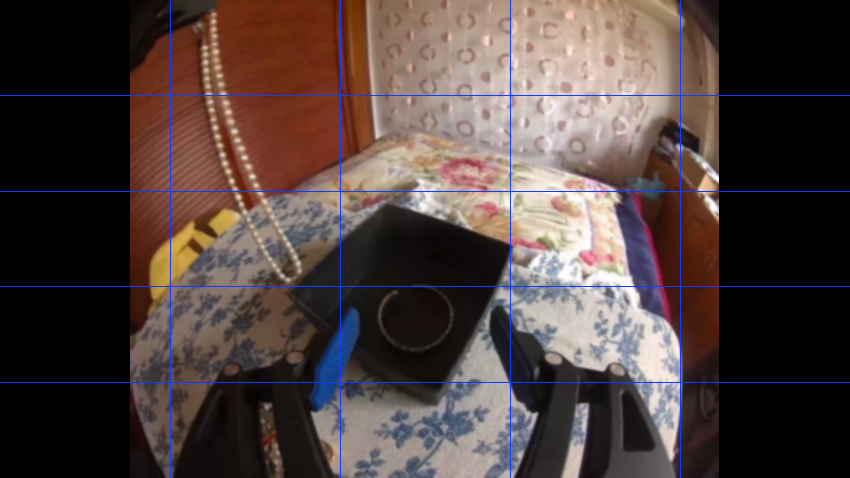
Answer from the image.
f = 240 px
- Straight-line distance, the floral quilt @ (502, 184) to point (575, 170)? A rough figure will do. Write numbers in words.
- one thousand one hundred forty-nine millimetres
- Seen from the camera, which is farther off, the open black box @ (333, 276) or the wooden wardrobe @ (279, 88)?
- the wooden wardrobe
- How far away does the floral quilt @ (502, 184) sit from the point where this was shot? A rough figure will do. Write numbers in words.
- nine hundred fifty-one millimetres
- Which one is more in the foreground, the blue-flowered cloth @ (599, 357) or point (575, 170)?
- the blue-flowered cloth @ (599, 357)
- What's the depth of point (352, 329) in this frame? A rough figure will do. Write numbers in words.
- ninety-nine millimetres
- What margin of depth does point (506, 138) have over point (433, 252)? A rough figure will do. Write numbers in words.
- one thousand five hundred seventeen millimetres
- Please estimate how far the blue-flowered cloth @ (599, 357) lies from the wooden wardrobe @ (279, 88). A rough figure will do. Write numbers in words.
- one thousand one hundred eighty millimetres
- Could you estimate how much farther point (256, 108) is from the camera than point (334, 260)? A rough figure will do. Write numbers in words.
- four hundred forty-eight millimetres
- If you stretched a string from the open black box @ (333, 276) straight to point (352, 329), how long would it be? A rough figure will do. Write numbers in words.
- one hundred one millimetres
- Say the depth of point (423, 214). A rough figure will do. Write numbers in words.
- two hundred ten millimetres
